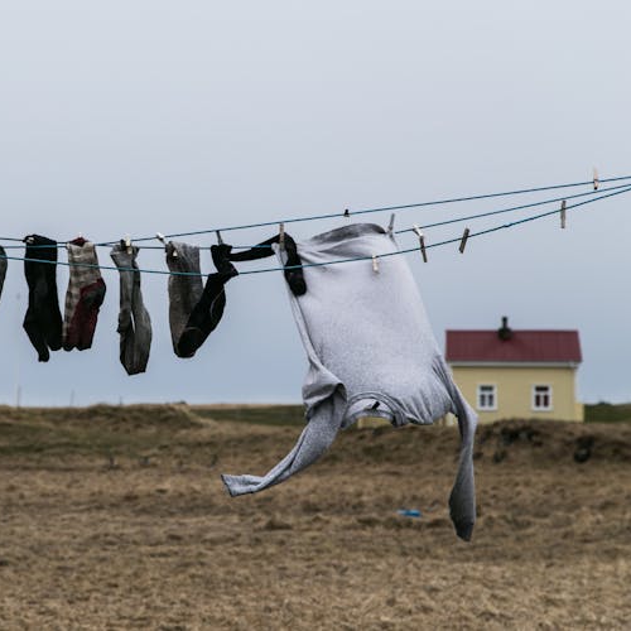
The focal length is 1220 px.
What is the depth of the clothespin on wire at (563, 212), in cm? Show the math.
Edge pixels: (563, 199), (562, 229)
Physical span: about 15.9 cm
Apparent span = sqrt((563 - 562)^2 + (229 - 199)^2) = 30 px
Distance = focal length * physical span / apparent span = 1220 * 15.9 / 30 = 646.6 cm
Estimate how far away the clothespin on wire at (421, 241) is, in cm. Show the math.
Edge pixels: (415, 225), (427, 262)
Physical span: about 21.4 cm
Apparent span = sqrt((427 - 415)^2 + (262 - 225)^2) = 39 px
Distance = focal length * physical span / apparent span = 1220 * 21.4 / 39 = 669.4 cm
